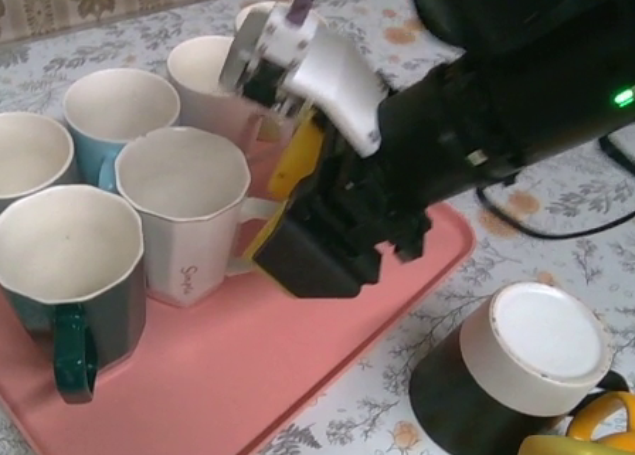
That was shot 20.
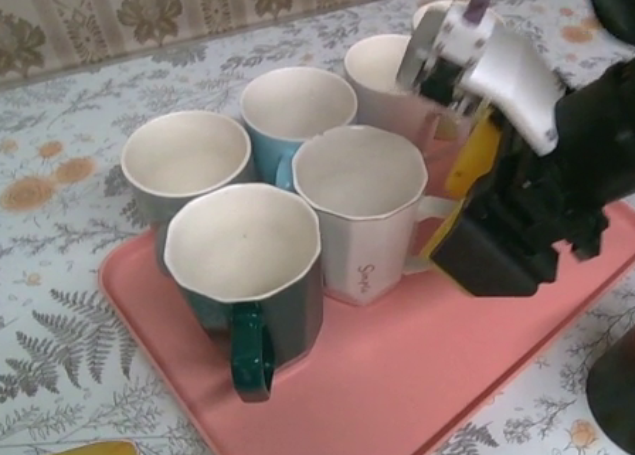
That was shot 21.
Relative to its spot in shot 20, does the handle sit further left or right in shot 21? right
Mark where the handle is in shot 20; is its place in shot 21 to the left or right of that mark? right
